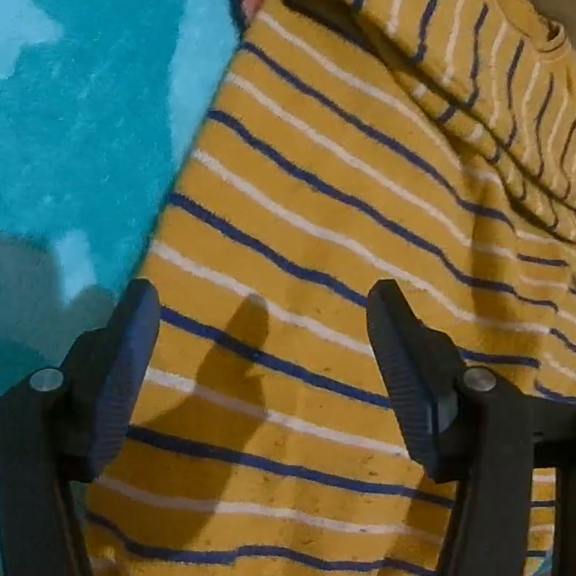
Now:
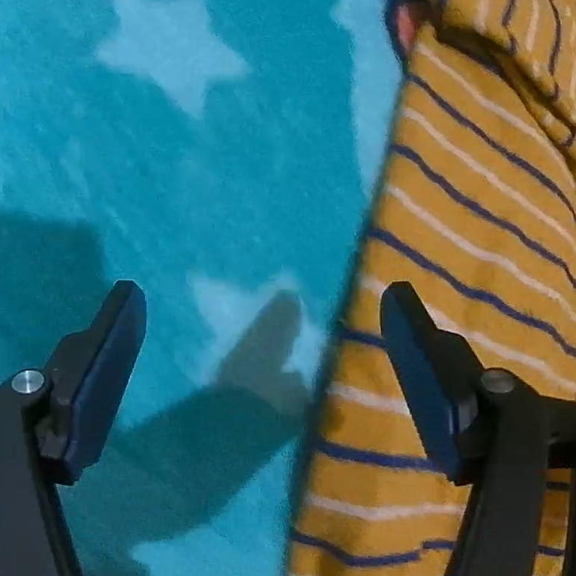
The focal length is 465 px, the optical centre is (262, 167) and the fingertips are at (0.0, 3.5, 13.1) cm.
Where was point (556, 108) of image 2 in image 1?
[424, 72]
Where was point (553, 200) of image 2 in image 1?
[423, 179]
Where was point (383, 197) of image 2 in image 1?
[189, 163]
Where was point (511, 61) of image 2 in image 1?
[363, 19]
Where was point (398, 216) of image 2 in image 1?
[207, 184]
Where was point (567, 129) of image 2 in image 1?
[444, 100]
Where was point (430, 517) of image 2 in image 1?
[256, 519]
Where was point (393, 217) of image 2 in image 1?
[200, 184]
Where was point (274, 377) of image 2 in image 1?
[56, 339]
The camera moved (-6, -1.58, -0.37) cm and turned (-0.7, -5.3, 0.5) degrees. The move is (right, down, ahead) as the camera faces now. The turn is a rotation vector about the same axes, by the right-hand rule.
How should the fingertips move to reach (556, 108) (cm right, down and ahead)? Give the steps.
In image 1: (424, 72)
Lens distortion: too large to triangulate
Depth by eye ≈ 23.3 cm
Right of the camera ≈ 17.4 cm
Down from the camera ≈ -3.5 cm
From the fingertips = (right, down, depth) - fingertips = (17.4, -3.5, 23.3) - (0.0, 3.5, 13.1) = (17.4, -7.0, 10.2) cm
Would closing now pinch that exact spot? no
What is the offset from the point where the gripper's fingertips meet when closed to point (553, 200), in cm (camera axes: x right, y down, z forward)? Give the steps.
In image 1: (423, 179)
Lens distortion: too large to triangulate
Depth by eye ≈ 22.4 cm
Right of the camera ≈ 16.3 cm
Down from the camera ≈ 1.8 cm
From the fingertips = (right, down, depth) - fingertips = (16.3, 1.8, 22.4) - (0.0, 3.5, 13.1) = (16.3, -1.7, 9.3) cm
Would closing now pinch that exact spot? no
